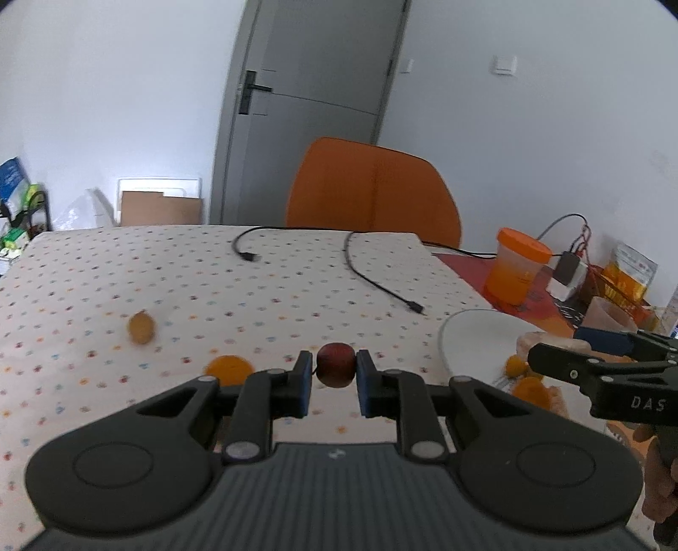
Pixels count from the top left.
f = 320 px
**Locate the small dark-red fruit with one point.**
(336,365)

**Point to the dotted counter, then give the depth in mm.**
(254,288), 338mm

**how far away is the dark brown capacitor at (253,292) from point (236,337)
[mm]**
Not in the image.

